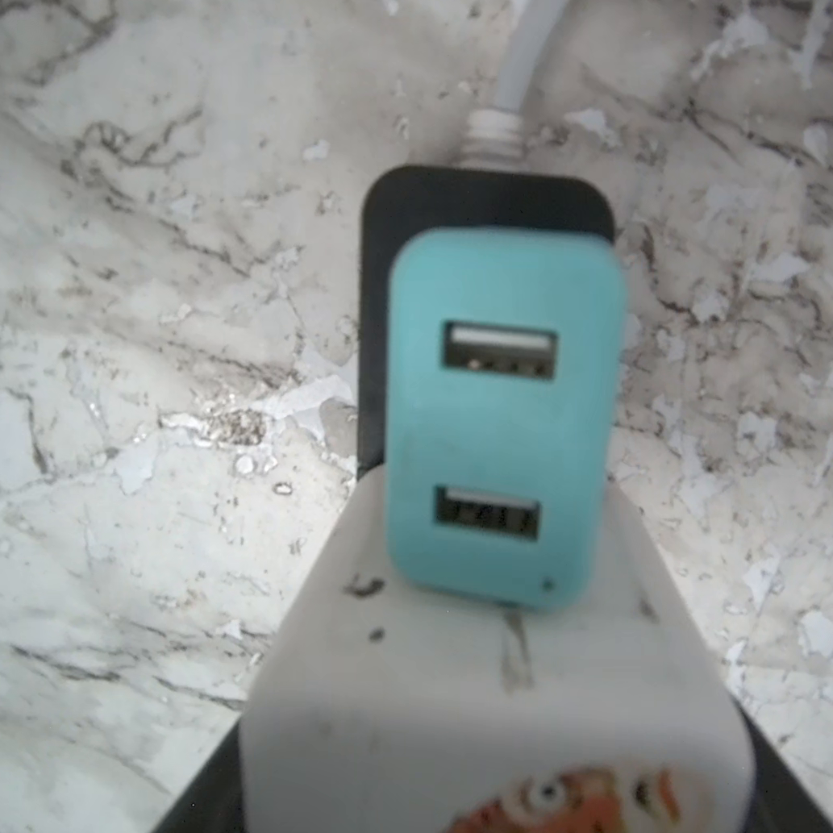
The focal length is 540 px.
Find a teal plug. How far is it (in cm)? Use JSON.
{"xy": [506, 301], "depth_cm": 5.9}
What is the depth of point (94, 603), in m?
0.154
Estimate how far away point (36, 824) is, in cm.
17.2
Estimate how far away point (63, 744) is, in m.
0.165
